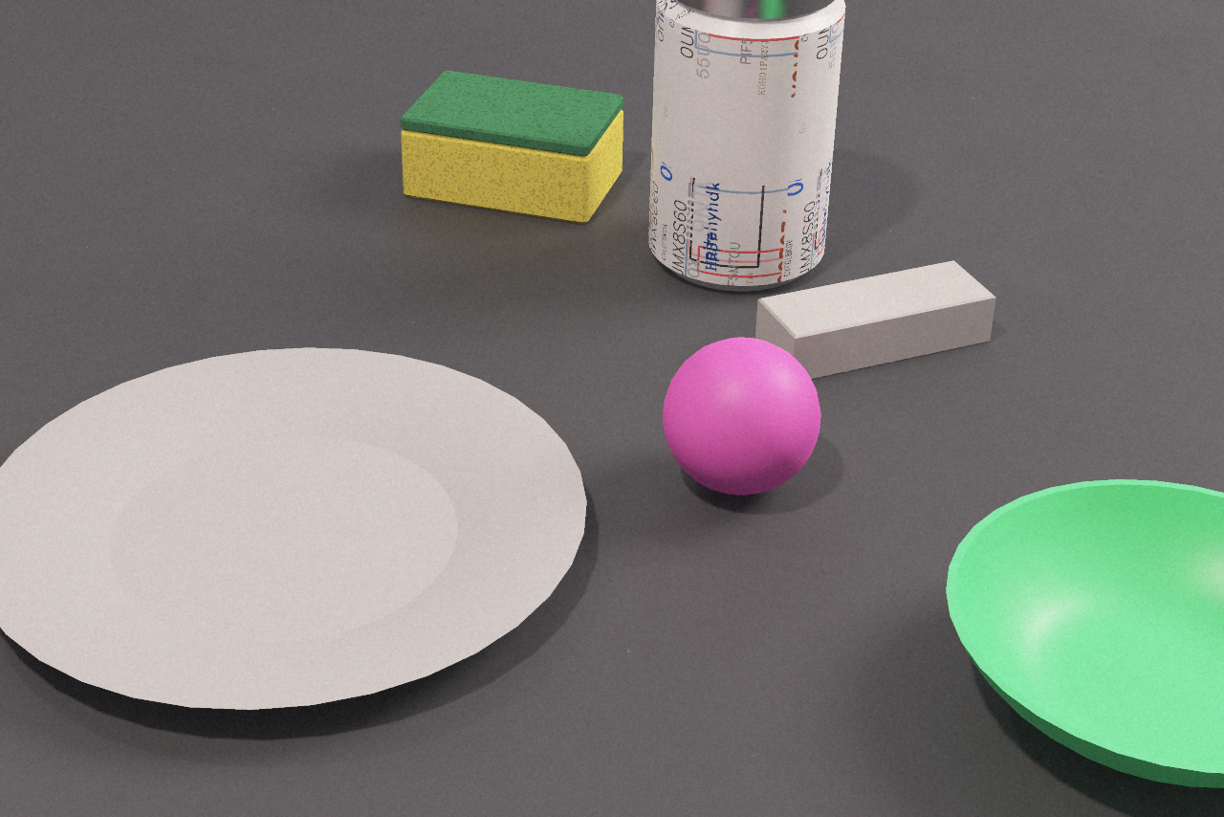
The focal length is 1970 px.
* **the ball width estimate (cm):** 5.5
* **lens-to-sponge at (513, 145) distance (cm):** 88.3
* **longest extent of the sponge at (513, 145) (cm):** 10.3
